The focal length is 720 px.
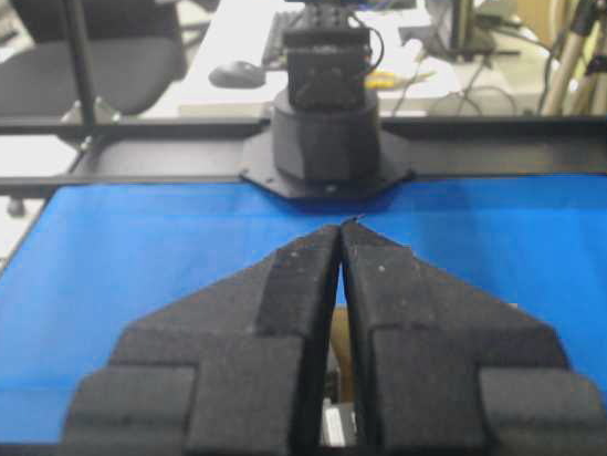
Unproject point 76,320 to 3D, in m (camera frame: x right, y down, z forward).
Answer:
(-0.178, 0.072, 0.568)

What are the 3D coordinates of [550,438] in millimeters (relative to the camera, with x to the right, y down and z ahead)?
(27, 23, 78)

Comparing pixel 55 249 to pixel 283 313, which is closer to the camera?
pixel 283 313

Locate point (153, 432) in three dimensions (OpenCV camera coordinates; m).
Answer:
(-0.016, 0.022, 0.079)

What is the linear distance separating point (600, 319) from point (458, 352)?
50.4 centimetres

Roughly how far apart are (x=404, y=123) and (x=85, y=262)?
1.369ft

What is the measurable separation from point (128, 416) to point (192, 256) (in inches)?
22.35

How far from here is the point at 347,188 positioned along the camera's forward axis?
0.72 metres

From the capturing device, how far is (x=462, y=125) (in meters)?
0.85

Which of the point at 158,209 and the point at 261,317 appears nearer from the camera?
the point at 261,317

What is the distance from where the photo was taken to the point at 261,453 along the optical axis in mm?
79

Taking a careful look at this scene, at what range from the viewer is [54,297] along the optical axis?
1.954 ft

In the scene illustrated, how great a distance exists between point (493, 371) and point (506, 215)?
0.62 m

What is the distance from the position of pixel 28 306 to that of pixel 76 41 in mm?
386

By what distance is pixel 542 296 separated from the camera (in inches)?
22.39

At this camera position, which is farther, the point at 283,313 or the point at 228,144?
the point at 228,144

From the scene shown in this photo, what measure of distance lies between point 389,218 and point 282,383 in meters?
0.60

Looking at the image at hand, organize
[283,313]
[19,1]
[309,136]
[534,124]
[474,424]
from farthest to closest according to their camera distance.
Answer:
1. [19,1]
2. [534,124]
3. [309,136]
4. [283,313]
5. [474,424]

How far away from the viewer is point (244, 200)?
726 mm

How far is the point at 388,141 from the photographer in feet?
2.67

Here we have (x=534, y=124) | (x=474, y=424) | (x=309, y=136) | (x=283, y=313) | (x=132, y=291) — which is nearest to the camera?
(x=474, y=424)

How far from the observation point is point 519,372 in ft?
0.27

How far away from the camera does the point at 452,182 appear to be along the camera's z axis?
740mm
